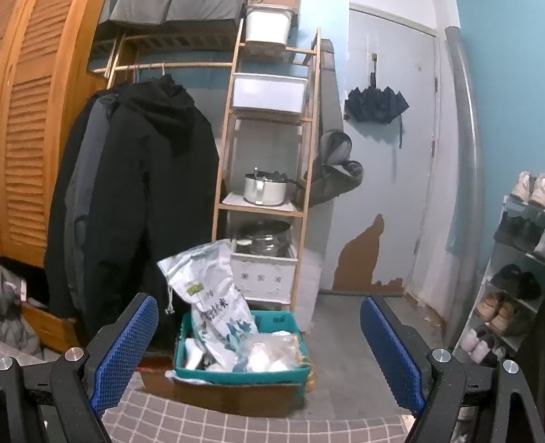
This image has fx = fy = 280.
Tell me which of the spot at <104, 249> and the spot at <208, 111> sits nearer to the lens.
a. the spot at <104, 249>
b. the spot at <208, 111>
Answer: a.
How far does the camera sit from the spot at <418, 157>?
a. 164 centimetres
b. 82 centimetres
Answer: a.
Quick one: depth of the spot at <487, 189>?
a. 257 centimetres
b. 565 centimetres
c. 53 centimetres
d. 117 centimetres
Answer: d.
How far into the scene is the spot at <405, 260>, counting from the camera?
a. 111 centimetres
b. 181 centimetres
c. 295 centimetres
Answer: b.
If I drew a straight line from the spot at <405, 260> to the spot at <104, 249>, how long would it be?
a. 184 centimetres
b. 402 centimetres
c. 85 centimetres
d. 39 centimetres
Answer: a.
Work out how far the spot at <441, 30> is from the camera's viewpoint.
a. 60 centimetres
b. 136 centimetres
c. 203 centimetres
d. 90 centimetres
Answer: b.
